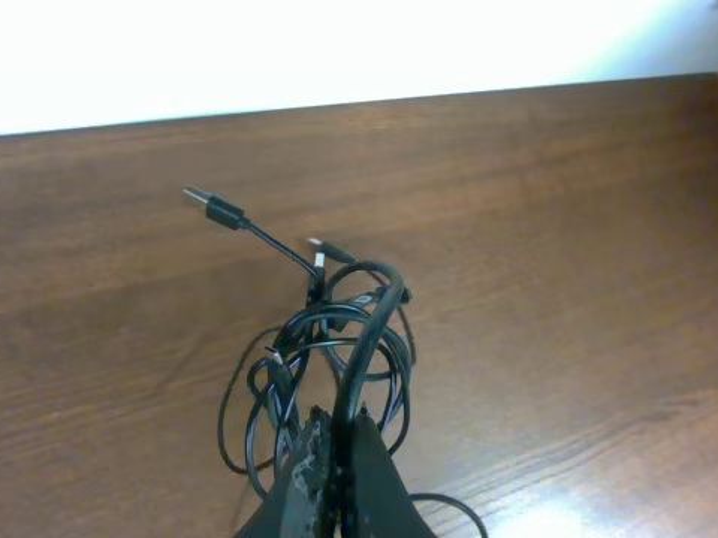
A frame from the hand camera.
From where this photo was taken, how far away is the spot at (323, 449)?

about 7.8 centimetres

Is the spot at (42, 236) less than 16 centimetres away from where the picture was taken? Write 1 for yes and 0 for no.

0

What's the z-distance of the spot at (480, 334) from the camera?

about 48.1 centimetres

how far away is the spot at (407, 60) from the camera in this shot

about 48.8 centimetres

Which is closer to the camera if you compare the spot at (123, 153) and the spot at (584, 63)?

the spot at (123, 153)

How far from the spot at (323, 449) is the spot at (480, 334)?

about 42.4 centimetres

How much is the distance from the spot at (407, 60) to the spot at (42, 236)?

about 36.8 centimetres

